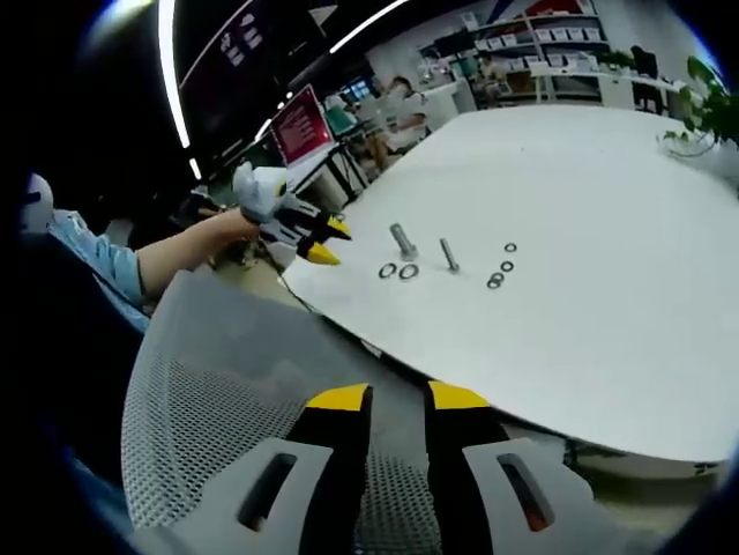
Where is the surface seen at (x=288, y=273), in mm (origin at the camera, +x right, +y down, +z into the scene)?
(-269, -13, 644)

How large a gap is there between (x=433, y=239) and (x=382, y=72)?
439.9 cm

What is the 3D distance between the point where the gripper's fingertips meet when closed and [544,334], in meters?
0.194

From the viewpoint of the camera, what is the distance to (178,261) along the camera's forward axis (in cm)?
30.8

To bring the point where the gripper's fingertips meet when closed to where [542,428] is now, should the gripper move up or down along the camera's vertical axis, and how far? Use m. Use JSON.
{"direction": "down", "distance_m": 0.088}

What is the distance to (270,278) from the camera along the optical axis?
289.0 cm

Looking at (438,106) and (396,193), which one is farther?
(438,106)

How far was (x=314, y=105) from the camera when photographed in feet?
2.147

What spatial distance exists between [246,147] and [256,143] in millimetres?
231

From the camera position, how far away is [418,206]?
0.545 metres

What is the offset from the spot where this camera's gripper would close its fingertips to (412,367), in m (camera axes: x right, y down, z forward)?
(0.023, 0.054, 0.157)

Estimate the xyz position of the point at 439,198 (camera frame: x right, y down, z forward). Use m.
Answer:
(0.125, -0.182, 0.529)

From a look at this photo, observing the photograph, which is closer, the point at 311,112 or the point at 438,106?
the point at 311,112

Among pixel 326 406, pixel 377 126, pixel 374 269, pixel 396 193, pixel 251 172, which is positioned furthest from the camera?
pixel 377 126

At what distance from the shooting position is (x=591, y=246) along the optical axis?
25.4 cm

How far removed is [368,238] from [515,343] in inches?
15.57

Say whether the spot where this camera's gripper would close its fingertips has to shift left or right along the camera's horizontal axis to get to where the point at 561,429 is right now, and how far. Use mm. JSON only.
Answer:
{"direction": "right", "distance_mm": 154}

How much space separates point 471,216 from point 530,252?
0.151 m

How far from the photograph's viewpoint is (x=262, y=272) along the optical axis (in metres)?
3.152

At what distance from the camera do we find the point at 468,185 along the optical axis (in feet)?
1.669

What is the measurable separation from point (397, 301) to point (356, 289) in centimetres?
10.1

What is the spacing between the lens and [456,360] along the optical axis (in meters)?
0.263

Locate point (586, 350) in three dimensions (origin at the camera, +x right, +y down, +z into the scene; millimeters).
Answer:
(213, 77, 185)

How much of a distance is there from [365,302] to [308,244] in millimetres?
134

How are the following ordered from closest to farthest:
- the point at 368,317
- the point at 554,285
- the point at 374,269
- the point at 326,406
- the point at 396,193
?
the point at 326,406
the point at 554,285
the point at 368,317
the point at 374,269
the point at 396,193

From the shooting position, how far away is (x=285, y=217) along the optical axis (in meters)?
0.366

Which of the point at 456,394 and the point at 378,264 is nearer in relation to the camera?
the point at 456,394
